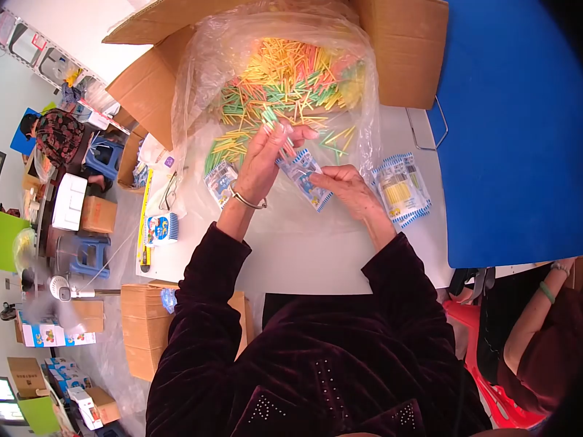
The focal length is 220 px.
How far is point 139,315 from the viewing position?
1.949 feet

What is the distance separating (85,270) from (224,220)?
227.2 cm

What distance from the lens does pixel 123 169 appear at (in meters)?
0.968

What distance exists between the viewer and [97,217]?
1.265m

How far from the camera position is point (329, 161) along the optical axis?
0.437 meters

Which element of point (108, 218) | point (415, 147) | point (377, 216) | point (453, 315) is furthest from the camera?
point (108, 218)

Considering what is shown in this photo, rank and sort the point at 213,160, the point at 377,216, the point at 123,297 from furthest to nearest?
the point at 123,297 → the point at 213,160 → the point at 377,216

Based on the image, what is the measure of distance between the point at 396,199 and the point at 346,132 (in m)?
0.178

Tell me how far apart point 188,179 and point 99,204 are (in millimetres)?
1500

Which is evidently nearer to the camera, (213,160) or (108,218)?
(213,160)

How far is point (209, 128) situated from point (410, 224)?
1.613 ft

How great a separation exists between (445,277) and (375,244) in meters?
0.178

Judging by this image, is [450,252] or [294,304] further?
[294,304]

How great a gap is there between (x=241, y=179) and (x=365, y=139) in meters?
0.240

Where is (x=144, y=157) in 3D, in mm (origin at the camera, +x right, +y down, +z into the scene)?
(-360, -152, 453)

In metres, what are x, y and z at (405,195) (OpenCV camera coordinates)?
(0.203, -0.040, 0.357)

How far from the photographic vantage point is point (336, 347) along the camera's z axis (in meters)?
0.249

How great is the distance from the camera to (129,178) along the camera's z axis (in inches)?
40.60

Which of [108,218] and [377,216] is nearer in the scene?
[377,216]

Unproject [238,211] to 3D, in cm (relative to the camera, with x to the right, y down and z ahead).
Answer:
(-7.7, -1.0, 32.1)

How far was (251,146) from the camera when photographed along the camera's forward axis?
11.50 inches

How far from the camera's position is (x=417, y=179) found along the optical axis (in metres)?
0.367

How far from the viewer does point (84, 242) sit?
1.249 metres
